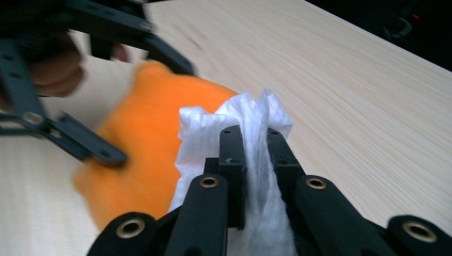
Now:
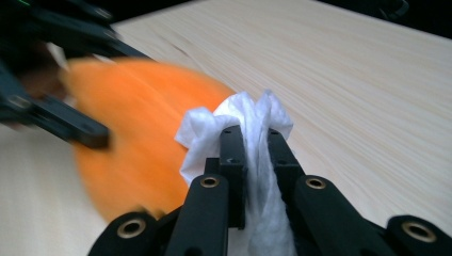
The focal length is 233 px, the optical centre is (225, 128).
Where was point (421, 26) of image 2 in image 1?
[420, 50]
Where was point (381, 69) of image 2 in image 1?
[387, 92]
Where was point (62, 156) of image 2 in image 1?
hidden
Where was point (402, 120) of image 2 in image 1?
[402, 144]
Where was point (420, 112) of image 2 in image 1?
[419, 139]
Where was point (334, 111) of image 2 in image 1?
[340, 127]
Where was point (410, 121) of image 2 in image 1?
[410, 146]
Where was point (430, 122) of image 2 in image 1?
[427, 149]
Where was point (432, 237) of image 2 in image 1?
on the gripper
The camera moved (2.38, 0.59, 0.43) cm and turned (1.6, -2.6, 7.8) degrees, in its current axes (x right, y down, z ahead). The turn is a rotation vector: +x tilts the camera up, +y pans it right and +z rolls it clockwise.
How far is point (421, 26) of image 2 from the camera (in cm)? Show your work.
In image 1: (420, 50)
Lens distortion: small
Without the rotation = (420, 50) rotated by (-1.6, 2.6, -7.8) degrees = (424, 27)
Parallax in x = 424 - 421 = 3 px, too small to triangulate
Depth by eye ~ 140.1 cm
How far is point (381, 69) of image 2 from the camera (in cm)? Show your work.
In image 1: (387, 92)
Lens distortion: small
Without the rotation = (387, 92) rotated by (-1.6, 2.6, -7.8) degrees = (396, 75)
Parallax in x = 396 - 381 = 15 px
Pixels from centre = 396 - 225 = 171 px
Depth = (focal length * move right - pixels from centre * move ahead) / parallax = (233 * 2.38 - 171 * 0.43) / 15 = (554.54 - 73.53) / 15 = 481.01 / 15 = 32.1 cm
